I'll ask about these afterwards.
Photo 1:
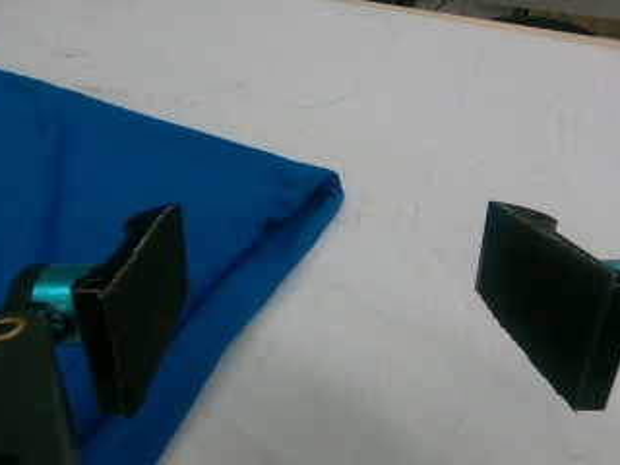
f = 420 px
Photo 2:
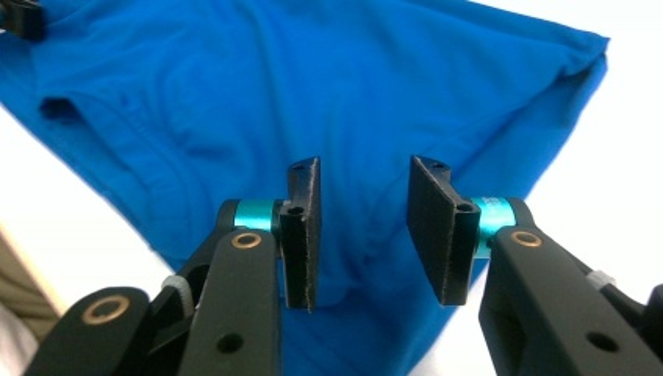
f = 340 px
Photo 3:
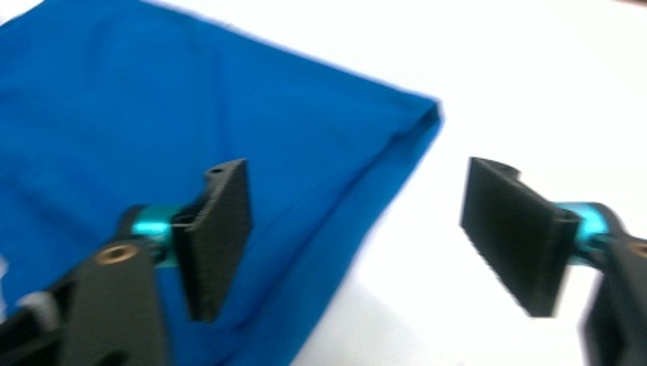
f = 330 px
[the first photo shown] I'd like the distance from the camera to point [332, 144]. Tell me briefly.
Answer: It's roughly 9.8 inches from the lens.
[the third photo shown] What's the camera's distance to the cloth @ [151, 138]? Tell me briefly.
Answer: That's 7.9 inches.
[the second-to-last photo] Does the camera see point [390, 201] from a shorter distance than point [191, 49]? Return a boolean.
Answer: True
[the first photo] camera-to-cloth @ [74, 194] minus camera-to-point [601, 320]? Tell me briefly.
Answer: I'd say 5.3 inches.
